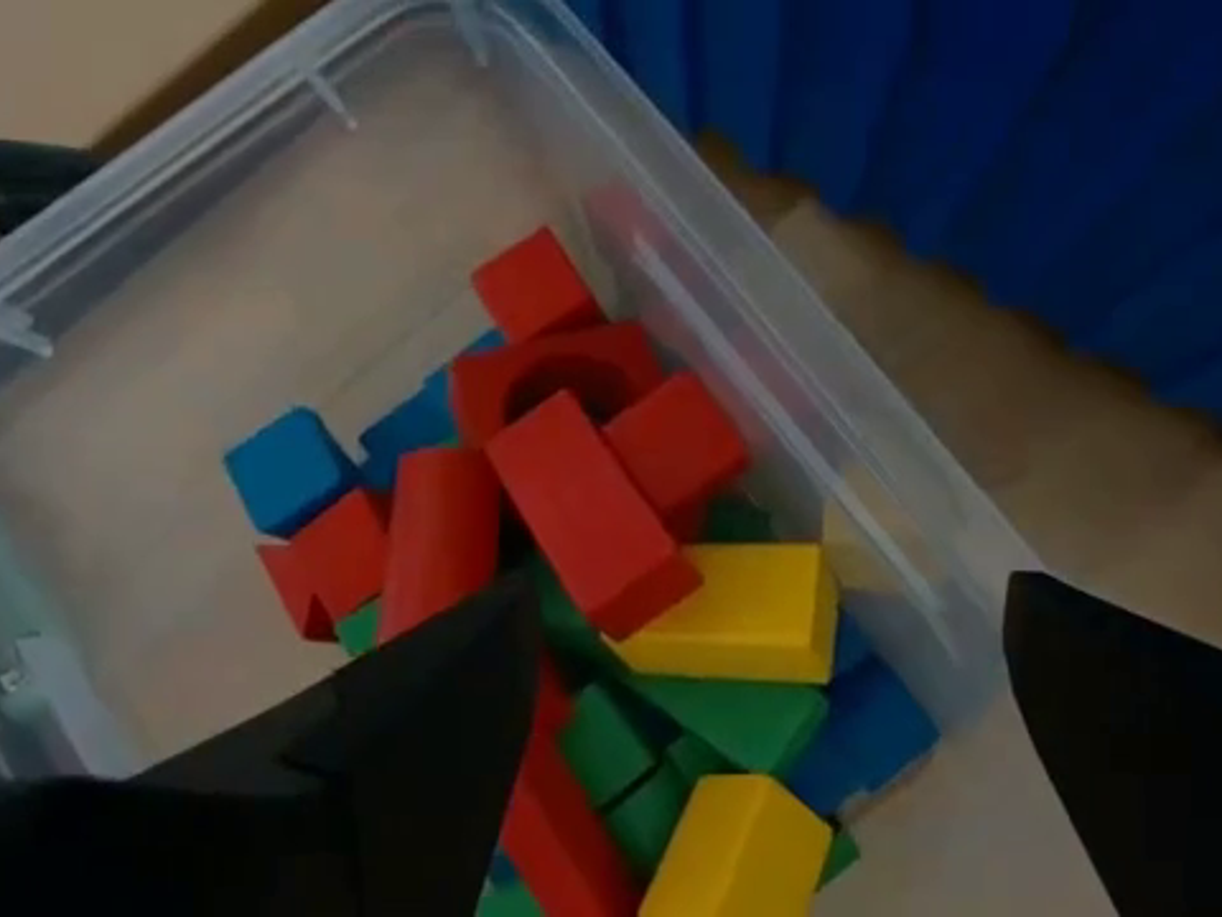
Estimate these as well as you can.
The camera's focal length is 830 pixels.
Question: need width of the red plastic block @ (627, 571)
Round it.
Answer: about 1 inch

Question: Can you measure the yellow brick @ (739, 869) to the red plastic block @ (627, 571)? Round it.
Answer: about 3 inches

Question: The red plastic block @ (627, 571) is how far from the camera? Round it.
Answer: about 8 inches

